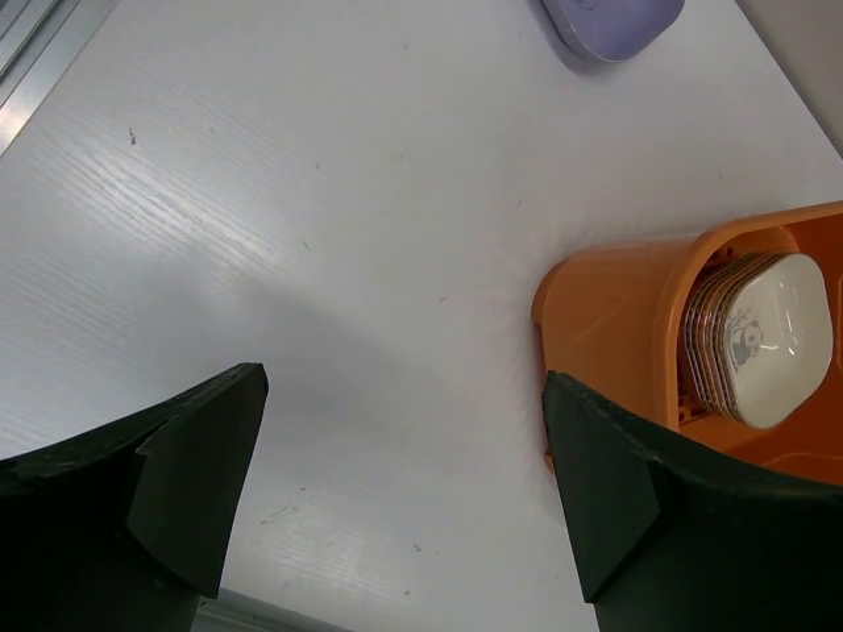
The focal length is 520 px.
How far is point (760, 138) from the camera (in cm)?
55.1
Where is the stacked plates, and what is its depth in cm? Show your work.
Position in the image: (764, 336)
Opposite edges: (741, 257), (775, 425)
Size in the image = sqrt((775 - 741)^2 + (425 - 257)^2) = 171 px
Physical size ≈ 15.6 cm
Distance = focal length * physical size / size in the image = 520 * 15.6 / 171 = 47.4 cm
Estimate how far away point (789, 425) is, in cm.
56.3
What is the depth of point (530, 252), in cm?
44.8
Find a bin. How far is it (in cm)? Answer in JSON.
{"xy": [619, 316], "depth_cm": 34.4}
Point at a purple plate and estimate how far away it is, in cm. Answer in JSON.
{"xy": [613, 20], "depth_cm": 44.7}
